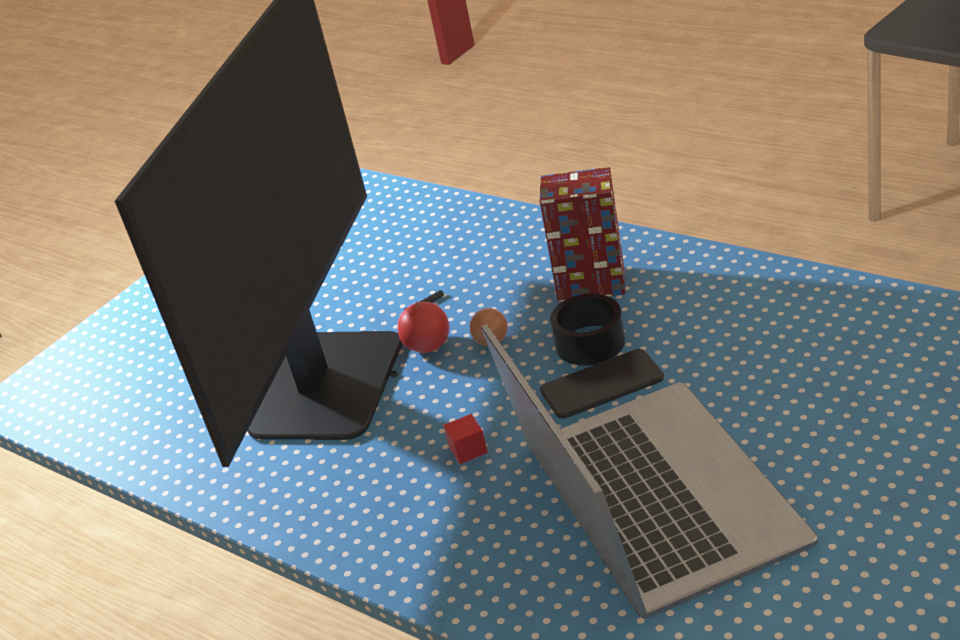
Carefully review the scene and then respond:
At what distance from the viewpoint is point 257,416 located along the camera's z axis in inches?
67.39

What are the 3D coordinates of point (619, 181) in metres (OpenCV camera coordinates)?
(0.361, -0.359, 3.342)

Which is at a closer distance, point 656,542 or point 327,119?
point 656,542

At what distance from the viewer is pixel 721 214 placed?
123.25 inches

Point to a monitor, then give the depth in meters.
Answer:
(260, 242), 1.551 meters

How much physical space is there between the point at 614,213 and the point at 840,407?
1.316 ft

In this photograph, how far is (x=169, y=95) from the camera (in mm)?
4323

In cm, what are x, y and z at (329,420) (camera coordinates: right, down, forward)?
(-19.6, 13.1, 167.7)

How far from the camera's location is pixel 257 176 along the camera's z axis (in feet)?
5.074

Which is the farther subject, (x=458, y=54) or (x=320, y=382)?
(x=458, y=54)

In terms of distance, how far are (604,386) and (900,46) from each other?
56.21 inches

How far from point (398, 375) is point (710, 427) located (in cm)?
44.2

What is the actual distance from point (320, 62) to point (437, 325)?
389 mm

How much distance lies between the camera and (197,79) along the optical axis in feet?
14.398

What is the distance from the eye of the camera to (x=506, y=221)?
6.598ft

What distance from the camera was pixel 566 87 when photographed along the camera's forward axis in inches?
150.84

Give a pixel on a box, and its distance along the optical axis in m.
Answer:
[582,233], 1.742 m

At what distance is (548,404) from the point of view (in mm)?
1638

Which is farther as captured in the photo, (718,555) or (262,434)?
(262,434)
